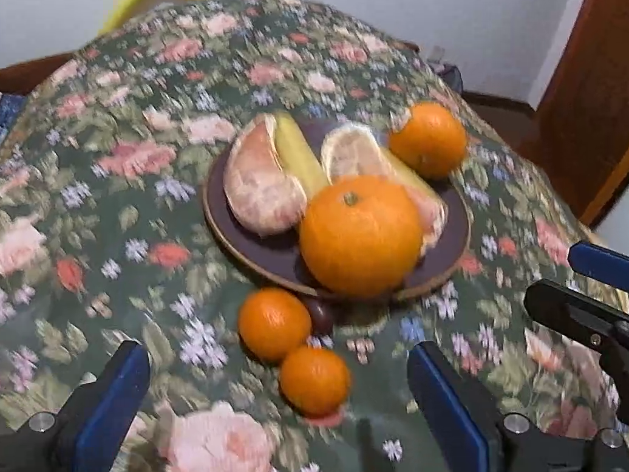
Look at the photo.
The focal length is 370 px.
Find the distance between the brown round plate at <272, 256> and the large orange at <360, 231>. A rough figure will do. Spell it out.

three inches

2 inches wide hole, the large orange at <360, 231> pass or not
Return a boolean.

false

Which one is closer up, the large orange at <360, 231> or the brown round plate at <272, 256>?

the large orange

